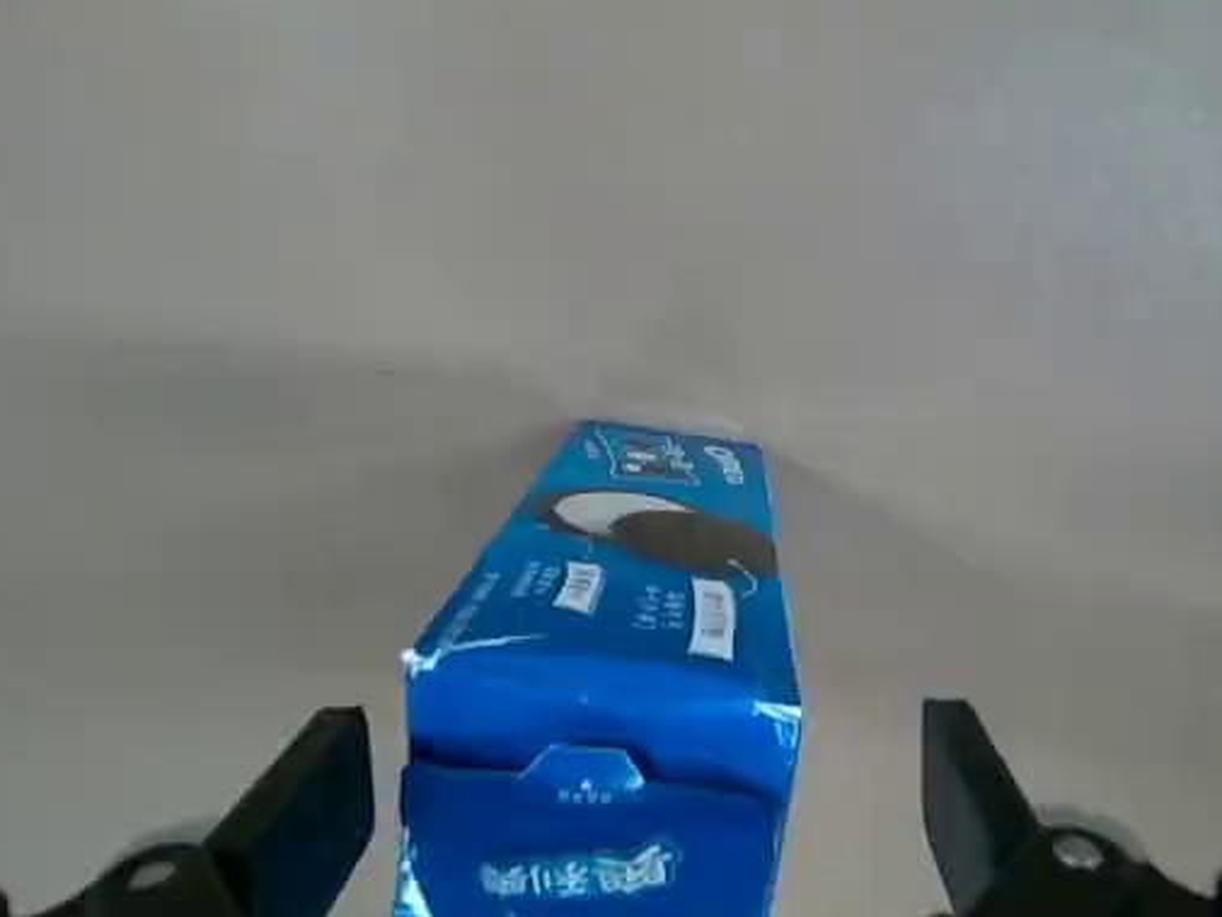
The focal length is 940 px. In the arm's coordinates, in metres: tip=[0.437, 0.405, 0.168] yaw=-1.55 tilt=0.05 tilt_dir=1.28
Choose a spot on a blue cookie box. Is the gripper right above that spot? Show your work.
Blue cookie box: at (618, 644)
Going straight down, the gripper lands at: (656, 709)
Error right in the picture ≈ -0.006 m
Error up in the picture ≈ 0.014 m
Picture right, in the arm's axes = (cos(yaw), sin(yaw)) = (cos(-1.55), sin(-1.55)) = (0.021, -1.000)
Picture up, in the arm's axes = (-sin(yaw), cos(yaw)) = (1.000, 0.021)
Move = error right · picture right + error up · picture up = -0.006 · (0.021, -1.000) + 0.014 · (1.000, 0.021) = (0.014, 0.006) m
Target = tip + move = (0.437, 0.405) + (0.014, 0.006) = (0.451, 0.411) m
Length of the move = √(0.014² + 0.006²) = 0.015 m
Lined up (within 0.02 m)? 0.015 < 0.02, so yes
